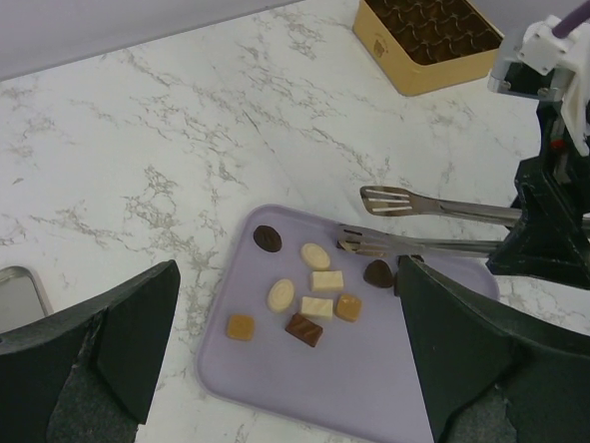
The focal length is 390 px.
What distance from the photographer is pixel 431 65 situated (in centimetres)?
55.8

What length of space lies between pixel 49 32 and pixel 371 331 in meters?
0.582

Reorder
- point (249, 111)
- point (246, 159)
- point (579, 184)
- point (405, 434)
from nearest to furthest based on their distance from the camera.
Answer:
point (579, 184), point (405, 434), point (246, 159), point (249, 111)

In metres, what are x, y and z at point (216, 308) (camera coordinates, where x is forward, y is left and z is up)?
(0.410, 0.083, -0.092)

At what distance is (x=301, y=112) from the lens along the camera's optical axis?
0.562 metres

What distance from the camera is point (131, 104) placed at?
0.532 metres

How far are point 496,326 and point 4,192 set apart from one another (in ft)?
1.748

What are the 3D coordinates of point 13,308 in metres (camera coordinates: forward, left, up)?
(0.390, 0.286, -0.089)

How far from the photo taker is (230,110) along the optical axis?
54.8 cm

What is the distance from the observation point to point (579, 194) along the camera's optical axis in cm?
23.5

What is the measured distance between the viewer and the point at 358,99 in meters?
0.588

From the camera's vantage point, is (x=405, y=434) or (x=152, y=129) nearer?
(x=405, y=434)

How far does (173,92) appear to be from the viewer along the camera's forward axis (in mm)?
550

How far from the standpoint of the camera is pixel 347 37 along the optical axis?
65.4 cm

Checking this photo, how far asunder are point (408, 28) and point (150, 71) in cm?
39.7

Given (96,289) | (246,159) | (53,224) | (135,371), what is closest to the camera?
(135,371)

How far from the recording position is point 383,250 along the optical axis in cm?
46.0

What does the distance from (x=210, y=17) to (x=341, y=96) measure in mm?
265

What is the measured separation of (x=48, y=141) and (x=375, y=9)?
51.6cm

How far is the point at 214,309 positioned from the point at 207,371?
6.1 cm

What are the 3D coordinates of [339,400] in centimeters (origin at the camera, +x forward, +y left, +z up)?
(38.7, -4.4, -17.8)

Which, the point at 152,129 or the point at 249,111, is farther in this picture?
the point at 249,111

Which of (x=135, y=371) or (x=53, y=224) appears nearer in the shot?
(x=135, y=371)
